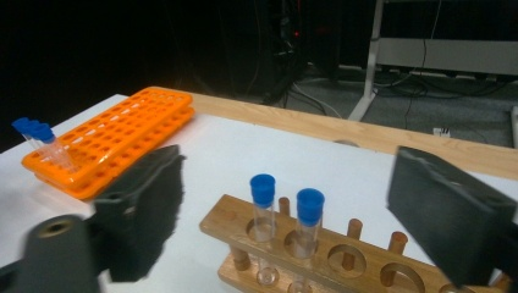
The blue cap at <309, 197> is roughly 0.014 m across.
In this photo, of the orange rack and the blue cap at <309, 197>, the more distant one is the orange rack.
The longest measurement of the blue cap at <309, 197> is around 0.022 m.
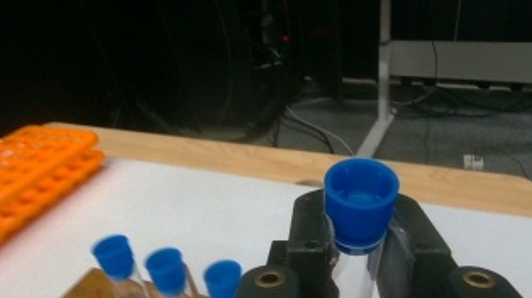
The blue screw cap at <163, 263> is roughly 0.013 m across.
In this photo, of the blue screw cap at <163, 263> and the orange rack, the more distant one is the orange rack.
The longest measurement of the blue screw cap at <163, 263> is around 0.022 m.
